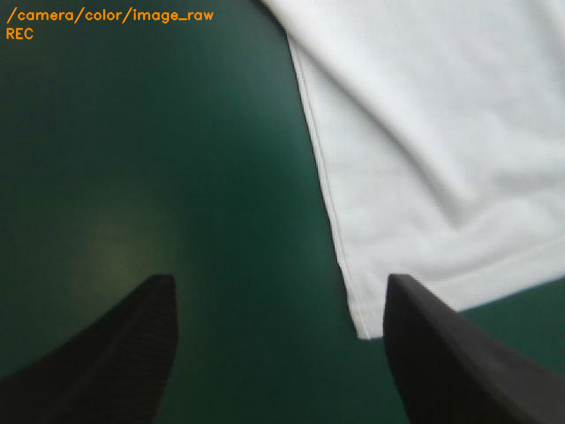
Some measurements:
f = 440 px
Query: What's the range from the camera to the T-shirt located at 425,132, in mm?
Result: About 236 millimetres.
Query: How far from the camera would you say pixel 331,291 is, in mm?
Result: About 249 millimetres.
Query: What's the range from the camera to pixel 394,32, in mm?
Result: About 233 millimetres.
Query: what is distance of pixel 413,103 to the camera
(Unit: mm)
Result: About 234 millimetres.
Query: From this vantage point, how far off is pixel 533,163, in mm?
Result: About 241 millimetres.
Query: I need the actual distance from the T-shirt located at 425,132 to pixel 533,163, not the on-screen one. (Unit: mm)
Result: About 63 millimetres.
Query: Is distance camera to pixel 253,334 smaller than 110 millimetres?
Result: No.
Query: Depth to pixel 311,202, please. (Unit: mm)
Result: About 244 millimetres.
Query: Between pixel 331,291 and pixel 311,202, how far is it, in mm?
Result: About 53 millimetres.
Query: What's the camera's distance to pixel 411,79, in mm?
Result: About 233 millimetres.
